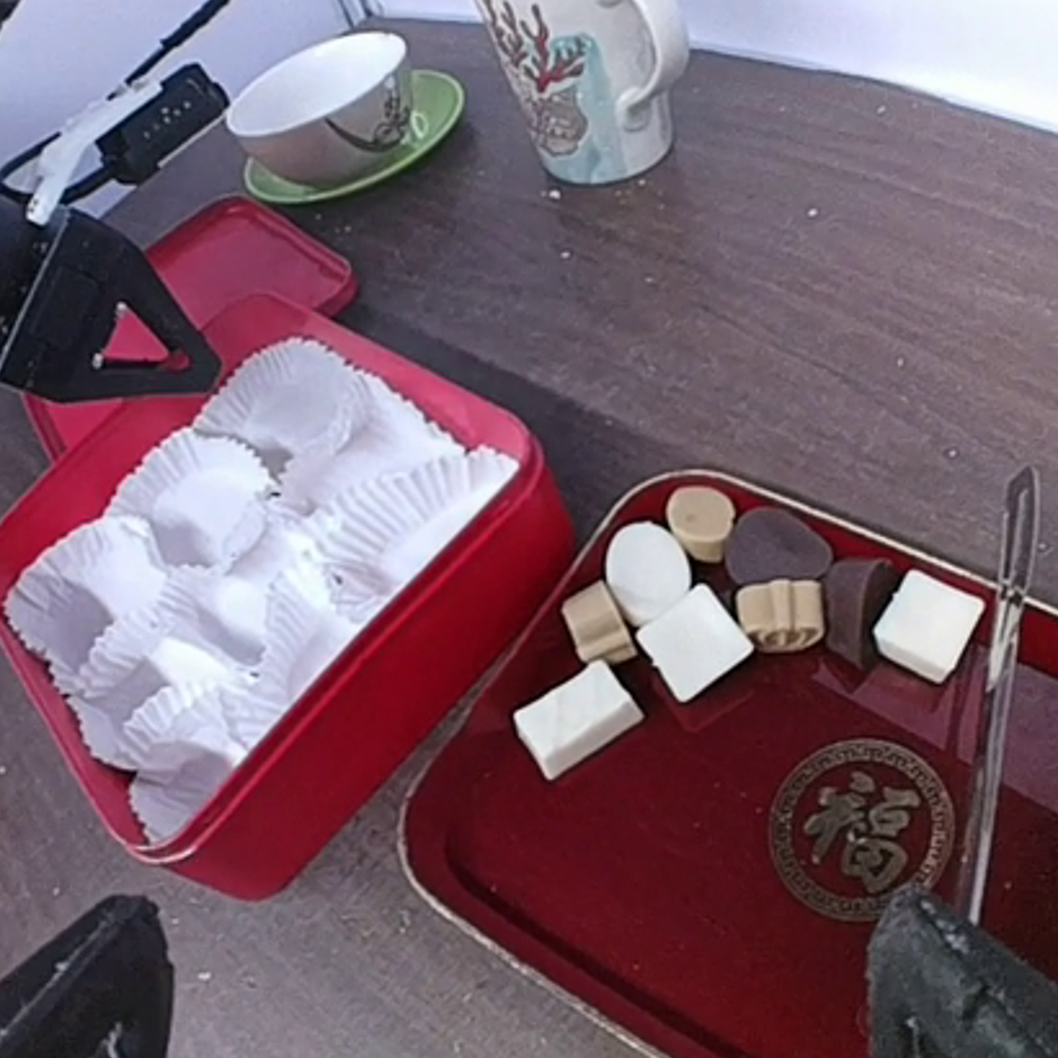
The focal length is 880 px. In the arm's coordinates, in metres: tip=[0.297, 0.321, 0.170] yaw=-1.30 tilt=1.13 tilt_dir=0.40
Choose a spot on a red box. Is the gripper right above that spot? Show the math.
Red box: pixel (414, 669)
Spot straight below the gripper: (662, 1032)
Offset right in the picture ≈ -0.065 m
Offset up in the picture ≈ 0.111 m
Picture right, in the arm's axes = (cos(yaw), sin(yaw)) = (cos(-1.30), sin(-1.30)) = (0.267, -0.964)
Picture up, in the arm's axes = (-sin(yaw), cos(yaw)) = (0.964, 0.267)
Move = offset right * picture right + offset up * picture up = -0.065 * (0.267, -0.964) + 0.111 * (0.964, 0.267) = (0.090, 0.092) m
Target = tip + move = (0.297, 0.321) + (0.090, 0.092) = (0.387, 0.413) m
Length of the move = sqrt(0.090^2 + 0.092^2) = 0.129 m
Lined up (within 0.02 m)? 0.129 >= 0.02, so no
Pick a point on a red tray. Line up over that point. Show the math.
Red tray: pixel (695, 956)
Spot straight below the gripper: (662, 1032)
Offset right in the picture ≈ 0.009 m
Offset up in the picture ≈ 0.022 m
Picture right, in the arm's axes = (cos(yaw), sin(yaw)) = (cos(-1.30), sin(-1.30)) = (0.267, -0.964)
Picture up, in the arm's axes = (-sin(yaw), cos(yaw)) = (0.964, 0.267)
Move = offset right * picture right + offset up * picture up = 0.009 * (0.267, -0.964) + 0.022 * (0.964, 0.267) = (0.024, -0.003) m
Target = tip + move = (0.297, 0.321) + (0.024, -0.003) = (0.321, 0.318) m
Length of the move = sqrt(0.024^2 + (-0.003)^2) = 0.024 m
Already lined up (within 0.02 m)? 0.024 >= 0.02, so no
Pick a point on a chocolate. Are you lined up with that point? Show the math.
Chocolate: pixel (695, 643)
Spot straight below the gripper: (662, 1032)
Offset right in the picture ≈ 0.021 m
Offset up in the picture ≈ 0.113 m
Picture right, in the arm's axes = (cos(yaw), sin(yaw)) = (cos(-1.30), sin(-1.30)) = (0.267, -0.964)
Picture up, in the arm's axes = (-sin(yaw), cos(yaw)) = (0.964, 0.267)
Move = offset right * picture right + offset up * picture up = 0.021 * (0.267, -0.964) + 0.113 * (0.964, 0.267) = (0.115, 0.010) m
Target = tip + move = (0.297, 0.321) + (0.115, 0.010) = (0.412, 0.331) m
Length of the move = sqrt(0.115^2 + 0.010^2) = 0.115 m
Lined up (within 0.02 m)? 0.115 >= 0.02, so no
